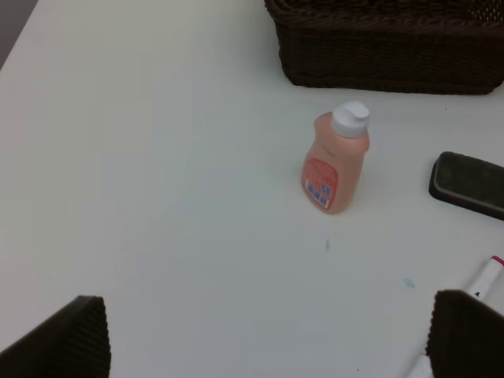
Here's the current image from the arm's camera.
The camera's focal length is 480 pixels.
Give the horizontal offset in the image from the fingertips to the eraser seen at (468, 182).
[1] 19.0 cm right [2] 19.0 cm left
1
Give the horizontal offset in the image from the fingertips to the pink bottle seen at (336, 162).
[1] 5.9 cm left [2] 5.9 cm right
2
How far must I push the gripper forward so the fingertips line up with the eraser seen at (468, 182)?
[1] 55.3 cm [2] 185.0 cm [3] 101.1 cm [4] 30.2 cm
4
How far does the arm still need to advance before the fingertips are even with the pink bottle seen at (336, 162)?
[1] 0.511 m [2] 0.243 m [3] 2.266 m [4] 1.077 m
2
